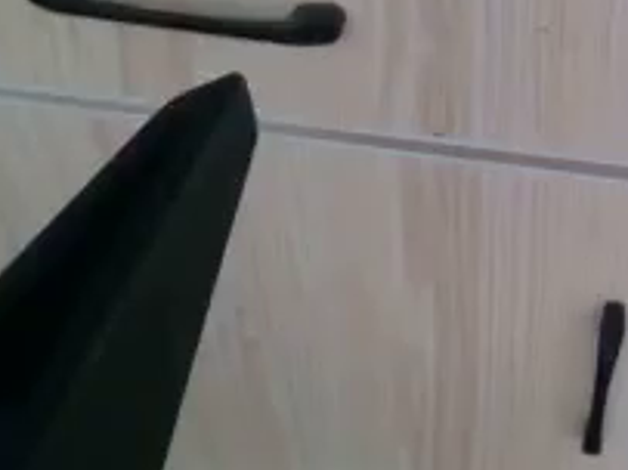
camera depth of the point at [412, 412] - 65.1 centimetres
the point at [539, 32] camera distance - 38.9 centimetres
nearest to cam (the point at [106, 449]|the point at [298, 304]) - The point at [106, 449]
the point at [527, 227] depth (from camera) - 48.3 centimetres
